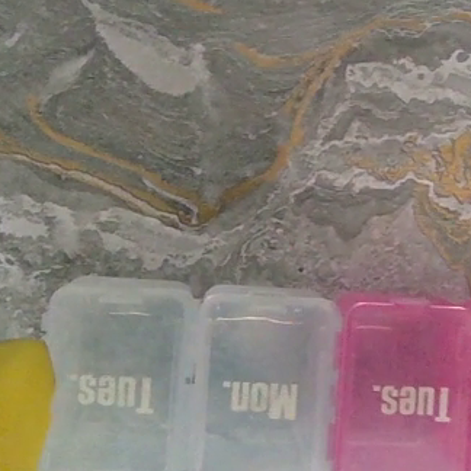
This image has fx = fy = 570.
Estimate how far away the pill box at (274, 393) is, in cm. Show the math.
Physical size ≈ 2.8 cm
Endpoints: (195, 389), (331, 397)
Apparent size = √((331 − 195)² + (397 − 389)²) = 136 px
Depth = focal length × physical size / apparent size = 570 × 2.8 / 136 = 11.7 cm
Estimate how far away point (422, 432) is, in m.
0.12
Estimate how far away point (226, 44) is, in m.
0.14
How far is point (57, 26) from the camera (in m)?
0.13
